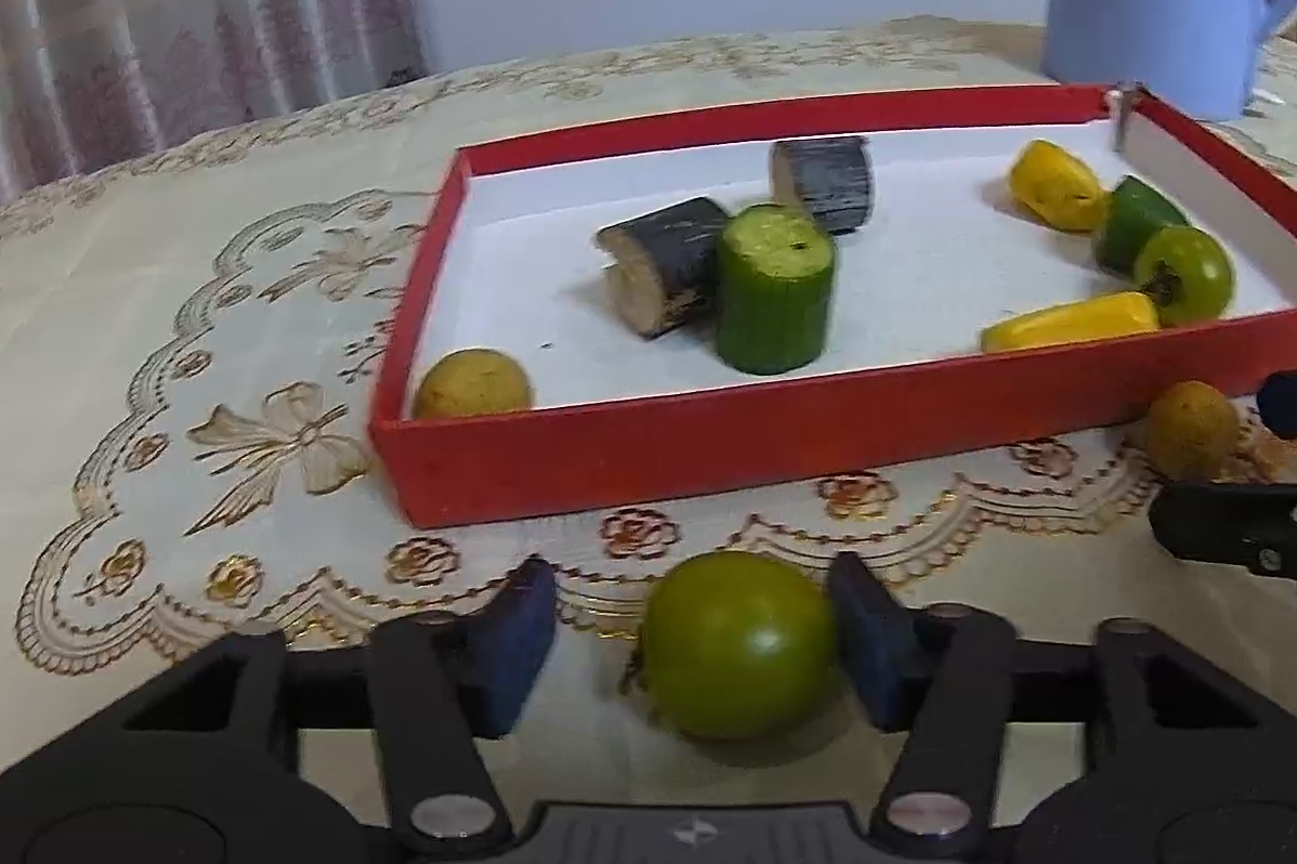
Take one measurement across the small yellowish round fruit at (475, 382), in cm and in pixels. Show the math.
Real size ≈ 2.9 cm
Edge pixels: (416, 389), (528, 377)
Size in the image = √((528 - 416)² + (389 - 377)²) = 113 px
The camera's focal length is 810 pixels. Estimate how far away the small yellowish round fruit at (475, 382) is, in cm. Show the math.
Distance from the camera = focal length · real size / size in the image = 810 · 2.9 / 113 = 20.8 cm
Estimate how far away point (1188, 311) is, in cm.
22.1
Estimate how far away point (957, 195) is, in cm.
32.2
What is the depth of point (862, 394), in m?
0.182
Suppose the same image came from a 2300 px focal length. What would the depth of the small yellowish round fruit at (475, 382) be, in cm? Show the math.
Distance from the camera = focal length · real size / size in the image = 2300 · 2.9 / 113 = 59.0 cm
